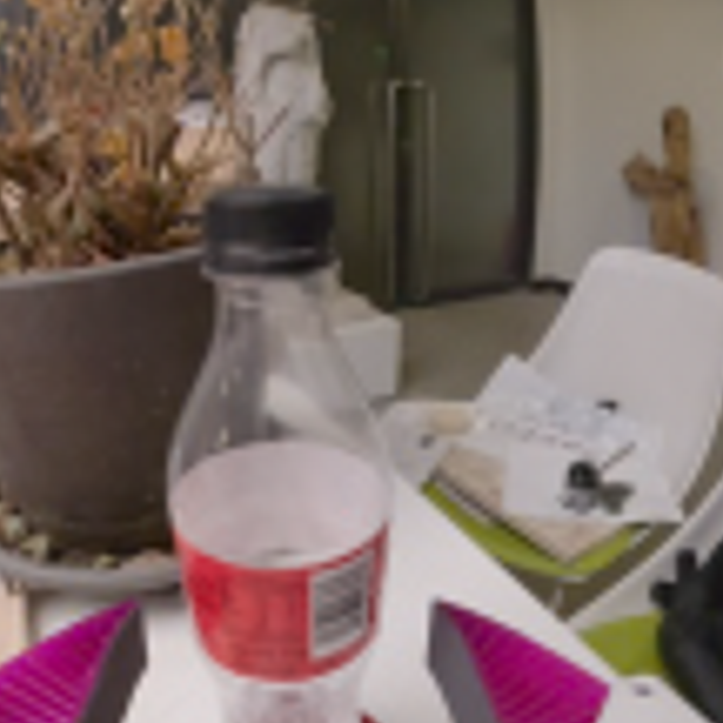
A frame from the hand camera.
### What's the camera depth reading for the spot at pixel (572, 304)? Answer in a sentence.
The z-distance from the camera to the spot at pixel (572, 304) is 1.16m.

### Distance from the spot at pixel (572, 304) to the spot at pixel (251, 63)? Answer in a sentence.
The spot at pixel (572, 304) lies at a distance from the spot at pixel (251, 63) of about 1.37m.

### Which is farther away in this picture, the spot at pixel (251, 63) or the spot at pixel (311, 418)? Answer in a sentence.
Between the spot at pixel (251, 63) and the spot at pixel (311, 418), the more distant from the lens is the spot at pixel (251, 63).

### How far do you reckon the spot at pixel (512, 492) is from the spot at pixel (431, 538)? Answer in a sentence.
The real-world distance between the spot at pixel (512, 492) and the spot at pixel (431, 538) is approximately 0.54m.

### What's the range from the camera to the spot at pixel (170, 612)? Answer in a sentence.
As far as I can tell, the spot at pixel (170, 612) is 0.31m from the camera.

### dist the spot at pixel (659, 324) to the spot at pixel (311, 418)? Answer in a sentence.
The direct distance between the spot at pixel (659, 324) and the spot at pixel (311, 418) works out to 1.06m.

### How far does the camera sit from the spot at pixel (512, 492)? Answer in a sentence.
Looking through the camera, the spot at pixel (512, 492) is about 0.89m away.

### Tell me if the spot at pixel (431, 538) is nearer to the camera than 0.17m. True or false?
false

